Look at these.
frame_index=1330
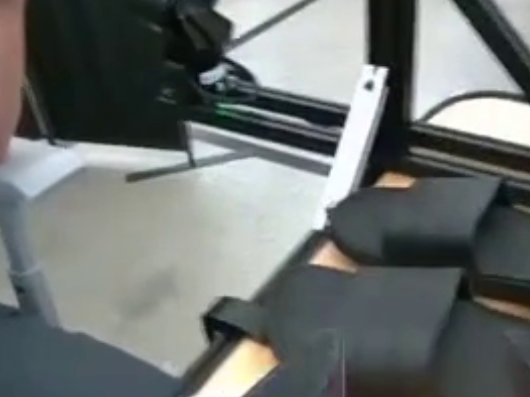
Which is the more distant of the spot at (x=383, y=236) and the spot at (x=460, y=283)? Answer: spot at (x=383, y=236)
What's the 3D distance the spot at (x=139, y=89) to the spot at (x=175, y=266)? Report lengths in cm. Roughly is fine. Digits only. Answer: 66
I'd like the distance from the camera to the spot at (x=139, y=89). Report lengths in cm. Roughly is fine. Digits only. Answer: 222
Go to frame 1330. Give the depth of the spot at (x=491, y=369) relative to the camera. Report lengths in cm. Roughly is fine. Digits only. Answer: 39
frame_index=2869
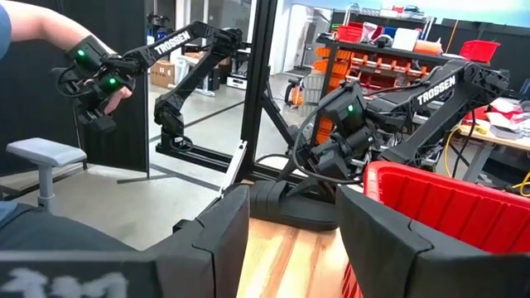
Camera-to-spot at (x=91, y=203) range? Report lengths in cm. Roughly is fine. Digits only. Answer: 170
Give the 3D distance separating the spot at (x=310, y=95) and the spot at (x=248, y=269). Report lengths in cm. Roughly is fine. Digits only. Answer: 238
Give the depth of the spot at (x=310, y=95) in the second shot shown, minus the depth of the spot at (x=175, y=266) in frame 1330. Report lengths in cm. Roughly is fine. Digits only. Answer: 79
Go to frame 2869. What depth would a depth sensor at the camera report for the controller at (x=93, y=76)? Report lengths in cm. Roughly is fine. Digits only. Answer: 57
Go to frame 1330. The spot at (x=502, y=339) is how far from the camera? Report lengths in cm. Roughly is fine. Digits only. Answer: 41
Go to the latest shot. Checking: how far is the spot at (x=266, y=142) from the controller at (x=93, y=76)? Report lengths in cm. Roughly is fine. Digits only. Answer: 262
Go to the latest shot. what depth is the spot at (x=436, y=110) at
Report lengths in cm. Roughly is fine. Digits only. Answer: 56
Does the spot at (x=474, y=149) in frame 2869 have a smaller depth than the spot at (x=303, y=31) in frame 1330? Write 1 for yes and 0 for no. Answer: 1
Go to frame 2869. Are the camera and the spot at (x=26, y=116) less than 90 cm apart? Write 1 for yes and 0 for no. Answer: 0
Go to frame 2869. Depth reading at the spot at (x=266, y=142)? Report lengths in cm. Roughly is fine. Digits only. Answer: 316
